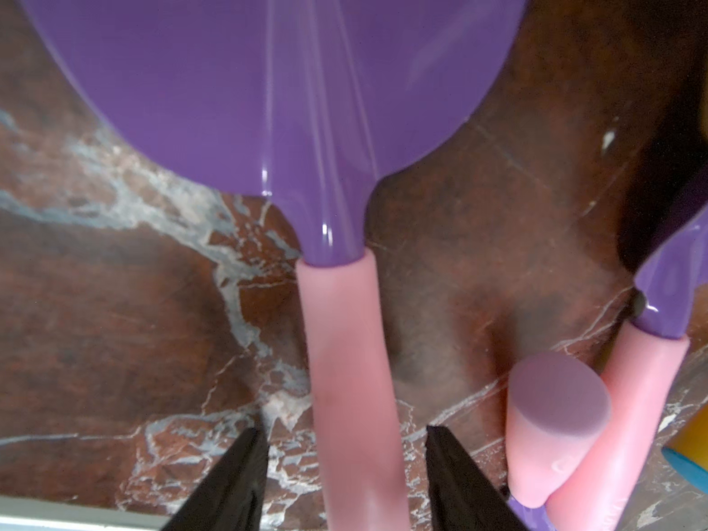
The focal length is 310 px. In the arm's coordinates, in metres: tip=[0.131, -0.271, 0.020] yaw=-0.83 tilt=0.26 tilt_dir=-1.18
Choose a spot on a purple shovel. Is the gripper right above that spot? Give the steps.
Purple shovel: pixel (348, 72)
Where the gripper would land: (345, 442)
Gap right in the image ~ 0.002 m
Gap up in the image ~ 0.093 m
Image right, in the arm's axes = (cos(yaw), sin(yaw)) = (cos(-0.83), sin(-0.83)) = (0.675, -0.738)
Image up, in the arm's axes = (-sin(yaw), cos(yaw)) = (0.738, 0.675)
Move = gap right * image right + gap up * image up = 0.002 * (0.675, -0.738) + 0.093 * (0.738, 0.675) = (0.070, 0.061) m
New position = tip + move = (0.131, -0.271) + (0.070, 0.061) = (0.201, -0.210) m
Length of the move = sqrt(0.070**2 + 0.061**2) = 0.093 m
Lined up (within 0.02 m)? 0.093 >= 0.02, so no
